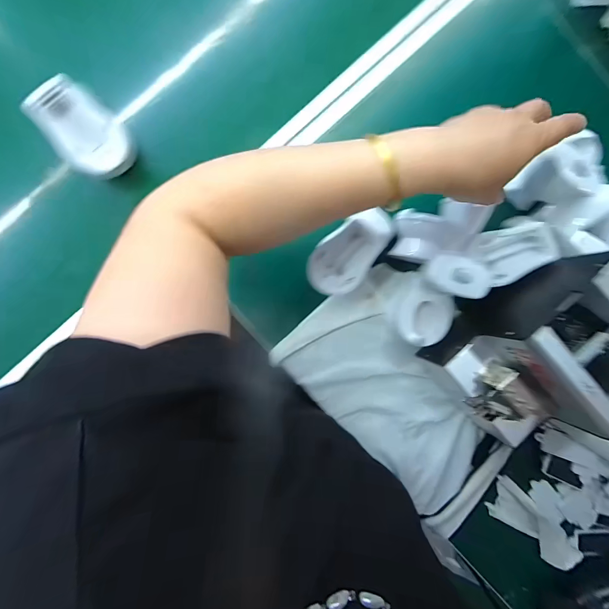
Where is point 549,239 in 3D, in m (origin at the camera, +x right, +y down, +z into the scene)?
(0.265, -0.071, 0.322)

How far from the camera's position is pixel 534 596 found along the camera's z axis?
0.406m

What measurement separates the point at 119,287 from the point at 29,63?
1461mm

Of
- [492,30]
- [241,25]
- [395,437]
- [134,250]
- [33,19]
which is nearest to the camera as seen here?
[134,250]

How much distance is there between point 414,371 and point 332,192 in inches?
10.85

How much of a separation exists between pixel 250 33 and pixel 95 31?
26.60 inches

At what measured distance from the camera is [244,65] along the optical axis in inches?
59.37

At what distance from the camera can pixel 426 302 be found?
360mm

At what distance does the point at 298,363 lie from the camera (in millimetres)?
405

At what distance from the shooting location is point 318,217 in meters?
0.249

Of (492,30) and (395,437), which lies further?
(492,30)

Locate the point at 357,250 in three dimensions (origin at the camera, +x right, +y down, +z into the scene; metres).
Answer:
(0.059, -0.060, 0.333)

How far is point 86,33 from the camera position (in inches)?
44.40

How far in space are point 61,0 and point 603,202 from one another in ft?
5.289

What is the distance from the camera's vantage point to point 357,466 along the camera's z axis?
353 millimetres

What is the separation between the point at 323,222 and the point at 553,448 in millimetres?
438

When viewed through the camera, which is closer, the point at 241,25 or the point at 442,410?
the point at 442,410

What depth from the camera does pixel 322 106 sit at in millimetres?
402

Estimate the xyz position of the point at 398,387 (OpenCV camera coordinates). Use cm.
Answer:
(13.0, 11.4, 40.9)

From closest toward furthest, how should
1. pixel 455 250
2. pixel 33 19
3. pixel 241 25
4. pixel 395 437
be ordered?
pixel 455 250 → pixel 395 437 → pixel 33 19 → pixel 241 25

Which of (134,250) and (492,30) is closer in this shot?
(134,250)

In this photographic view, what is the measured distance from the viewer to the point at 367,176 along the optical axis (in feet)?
0.754

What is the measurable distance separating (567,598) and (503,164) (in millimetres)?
550
